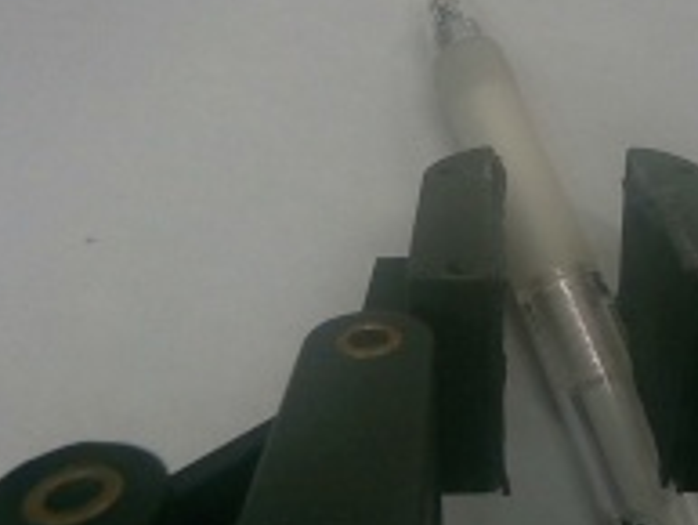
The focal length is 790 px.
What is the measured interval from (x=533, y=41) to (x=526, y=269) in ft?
0.17

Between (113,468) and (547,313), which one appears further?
(547,313)

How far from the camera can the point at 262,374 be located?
11.6 centimetres

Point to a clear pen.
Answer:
[486, 95]

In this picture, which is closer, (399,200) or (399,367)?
(399,367)

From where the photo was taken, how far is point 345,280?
0.12m

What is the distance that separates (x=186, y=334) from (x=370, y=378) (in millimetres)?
57

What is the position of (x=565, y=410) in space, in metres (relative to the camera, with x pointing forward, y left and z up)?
(0.099, -0.028, -0.019)

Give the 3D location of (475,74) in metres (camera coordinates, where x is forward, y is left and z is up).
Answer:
(0.125, -0.021, 0.030)

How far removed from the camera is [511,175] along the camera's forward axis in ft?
0.32

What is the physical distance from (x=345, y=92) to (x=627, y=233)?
58 millimetres

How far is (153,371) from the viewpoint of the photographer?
11.9 cm

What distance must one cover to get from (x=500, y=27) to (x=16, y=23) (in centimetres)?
8.3

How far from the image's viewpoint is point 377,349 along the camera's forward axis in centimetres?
7.4

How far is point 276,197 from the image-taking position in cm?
12.6

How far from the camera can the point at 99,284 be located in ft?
0.41

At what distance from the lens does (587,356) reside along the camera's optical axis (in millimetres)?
89

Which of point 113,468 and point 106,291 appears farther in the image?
point 106,291
